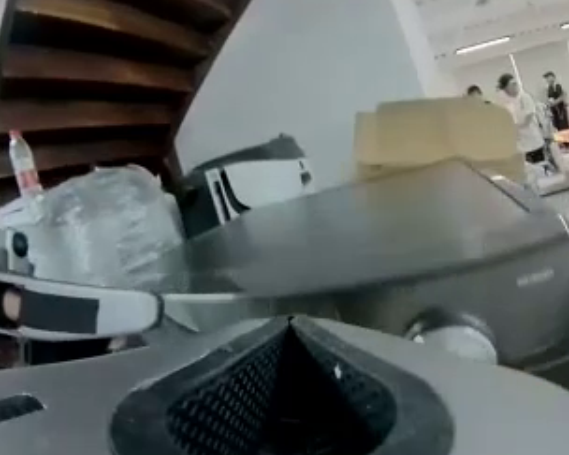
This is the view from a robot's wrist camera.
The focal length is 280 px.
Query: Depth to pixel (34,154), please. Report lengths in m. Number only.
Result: 1.182
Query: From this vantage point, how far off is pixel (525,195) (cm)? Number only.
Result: 23.2
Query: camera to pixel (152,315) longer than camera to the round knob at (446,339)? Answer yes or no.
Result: no
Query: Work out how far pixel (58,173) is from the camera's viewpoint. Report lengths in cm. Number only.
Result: 143.8
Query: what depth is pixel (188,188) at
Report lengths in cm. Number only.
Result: 135.7
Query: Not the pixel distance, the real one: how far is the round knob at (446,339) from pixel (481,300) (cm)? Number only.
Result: 3.5
